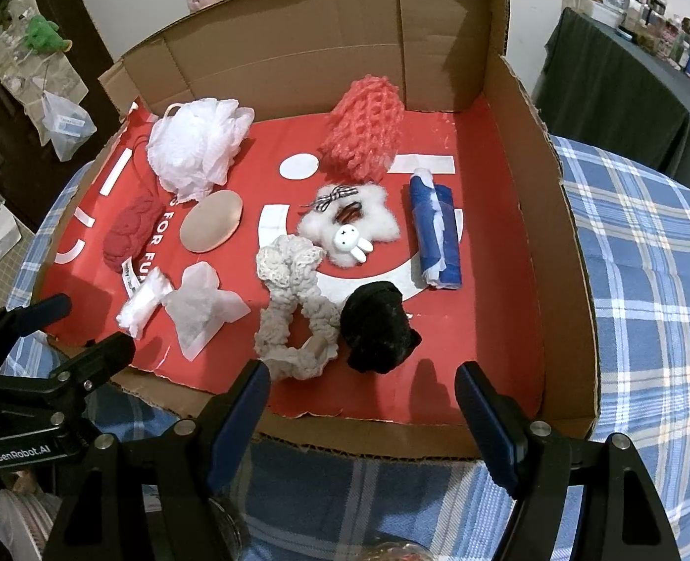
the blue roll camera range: 0.162 m
